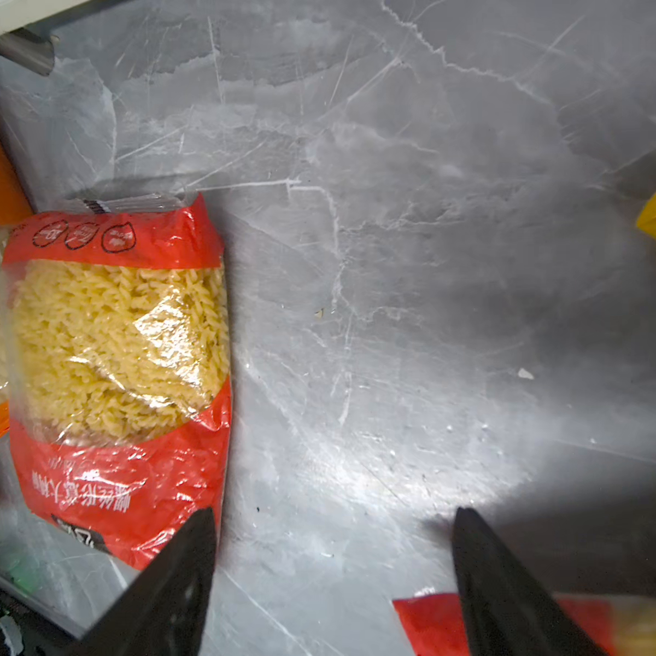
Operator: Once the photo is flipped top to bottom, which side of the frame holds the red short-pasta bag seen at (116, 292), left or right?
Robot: left
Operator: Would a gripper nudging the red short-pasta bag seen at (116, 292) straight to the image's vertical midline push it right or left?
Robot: right
